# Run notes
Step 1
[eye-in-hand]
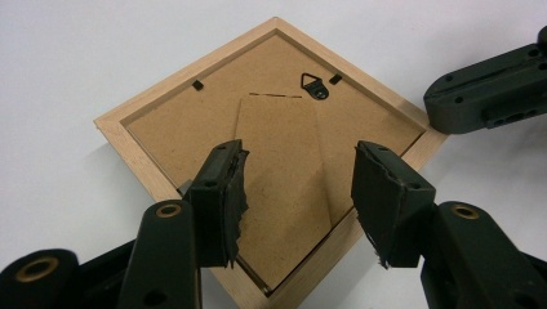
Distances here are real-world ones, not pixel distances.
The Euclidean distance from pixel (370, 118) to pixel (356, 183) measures 6 cm.
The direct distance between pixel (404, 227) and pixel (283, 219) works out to 5 cm.
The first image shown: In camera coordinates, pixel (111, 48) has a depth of 20 cm.
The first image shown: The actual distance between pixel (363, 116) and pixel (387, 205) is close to 8 cm.
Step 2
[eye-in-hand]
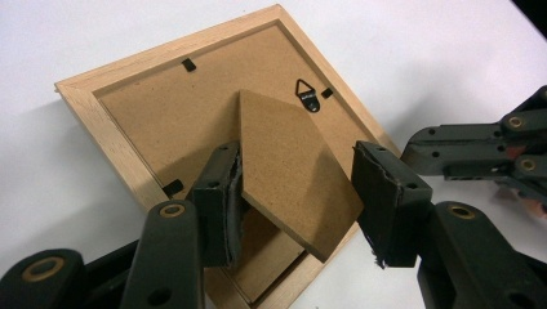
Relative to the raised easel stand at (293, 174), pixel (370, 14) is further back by 15 cm.
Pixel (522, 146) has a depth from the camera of 12 cm.
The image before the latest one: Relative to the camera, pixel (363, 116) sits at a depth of 14 cm.
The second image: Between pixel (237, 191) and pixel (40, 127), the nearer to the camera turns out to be pixel (237, 191).
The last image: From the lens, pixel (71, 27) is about 14 cm away.
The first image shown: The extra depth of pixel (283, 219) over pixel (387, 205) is 4 cm.
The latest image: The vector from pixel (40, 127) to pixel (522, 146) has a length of 21 cm.
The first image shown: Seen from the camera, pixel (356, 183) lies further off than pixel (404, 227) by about 3 cm.
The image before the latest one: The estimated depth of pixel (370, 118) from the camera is 14 cm.
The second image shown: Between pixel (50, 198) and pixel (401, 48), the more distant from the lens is pixel (401, 48).
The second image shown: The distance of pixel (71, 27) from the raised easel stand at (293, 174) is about 15 cm.
